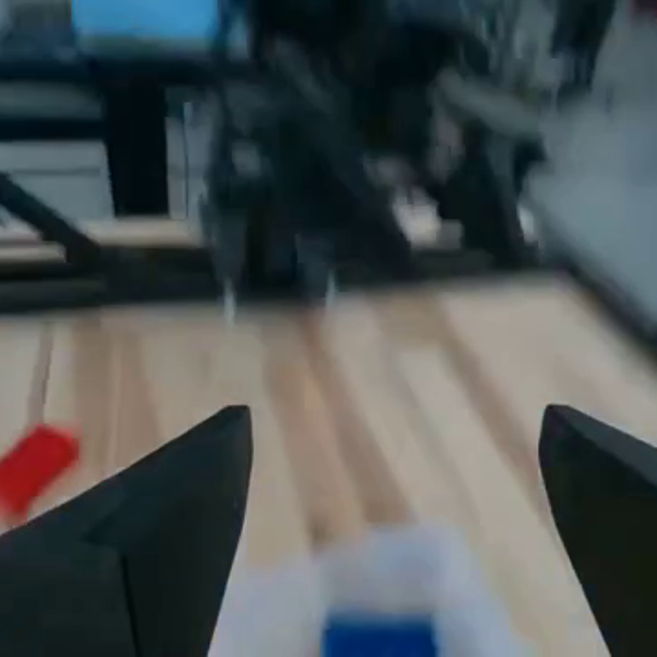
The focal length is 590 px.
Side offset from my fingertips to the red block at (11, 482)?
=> Left: 22.9 centimeters
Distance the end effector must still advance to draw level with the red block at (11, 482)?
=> 23.0 centimeters
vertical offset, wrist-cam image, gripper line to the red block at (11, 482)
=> Down: 17.3 centimeters
